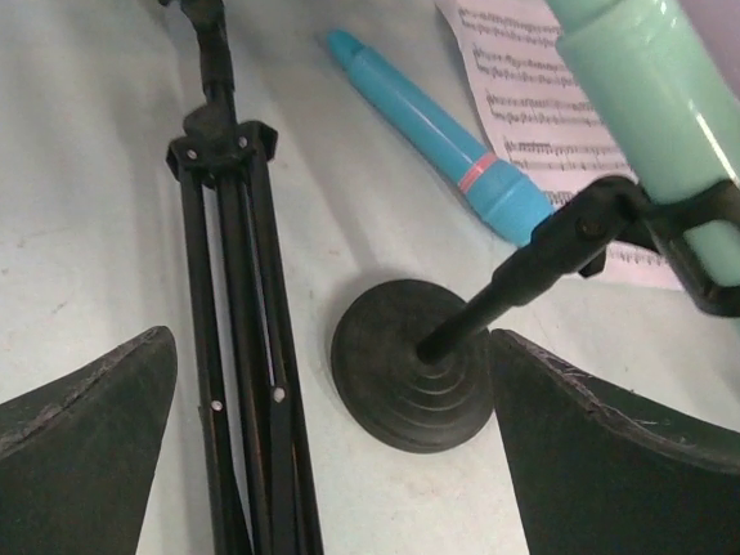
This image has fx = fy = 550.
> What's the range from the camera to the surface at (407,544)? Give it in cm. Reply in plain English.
About 30.7 cm from the camera.
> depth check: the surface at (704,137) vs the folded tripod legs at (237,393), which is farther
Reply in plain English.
The folded tripod legs at (237,393) are further away.
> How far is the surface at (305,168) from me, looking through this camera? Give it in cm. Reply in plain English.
Its depth is about 40.4 cm.
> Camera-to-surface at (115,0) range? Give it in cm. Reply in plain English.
I'd say 41.8 cm.
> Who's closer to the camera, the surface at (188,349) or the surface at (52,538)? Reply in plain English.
The closer one is the surface at (52,538).
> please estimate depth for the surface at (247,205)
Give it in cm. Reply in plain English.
I'd estimate 31.9 cm.
